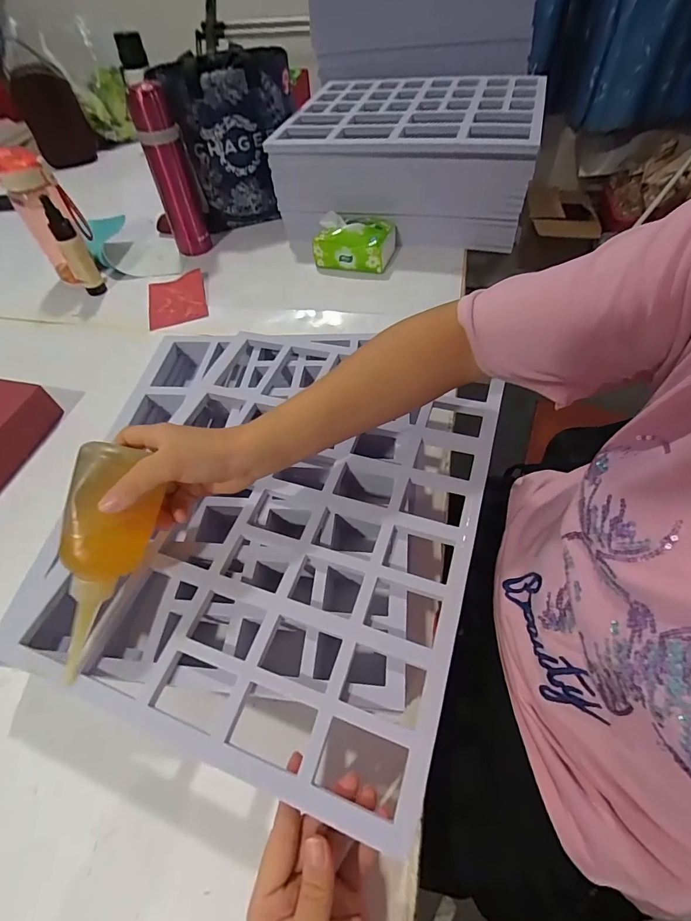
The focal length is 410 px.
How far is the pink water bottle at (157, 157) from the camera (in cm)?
69.0
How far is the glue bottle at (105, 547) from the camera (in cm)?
31.1
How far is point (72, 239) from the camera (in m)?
0.67
